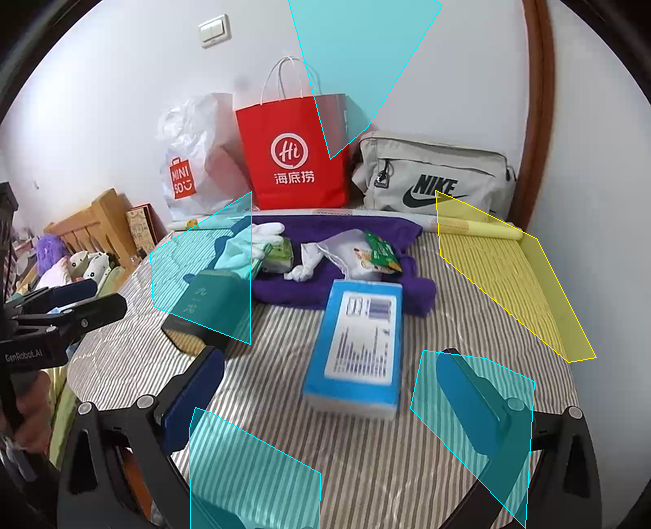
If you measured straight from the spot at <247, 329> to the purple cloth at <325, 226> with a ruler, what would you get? 262 mm
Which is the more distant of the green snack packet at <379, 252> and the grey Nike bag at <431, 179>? The grey Nike bag
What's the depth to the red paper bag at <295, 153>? 495 mm
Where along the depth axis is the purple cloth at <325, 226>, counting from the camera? 502 mm
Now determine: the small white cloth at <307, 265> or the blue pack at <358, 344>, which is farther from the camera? The small white cloth
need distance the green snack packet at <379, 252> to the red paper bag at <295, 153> 299 mm
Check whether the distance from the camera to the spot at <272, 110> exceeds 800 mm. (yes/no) No
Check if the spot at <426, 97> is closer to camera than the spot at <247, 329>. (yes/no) No
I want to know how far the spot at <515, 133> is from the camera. 434 mm
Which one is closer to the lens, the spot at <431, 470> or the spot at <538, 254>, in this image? The spot at <431, 470>
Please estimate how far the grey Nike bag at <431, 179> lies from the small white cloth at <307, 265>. 303 mm
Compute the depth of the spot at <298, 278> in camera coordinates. 388 mm
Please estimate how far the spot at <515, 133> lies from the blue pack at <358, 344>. 657 mm
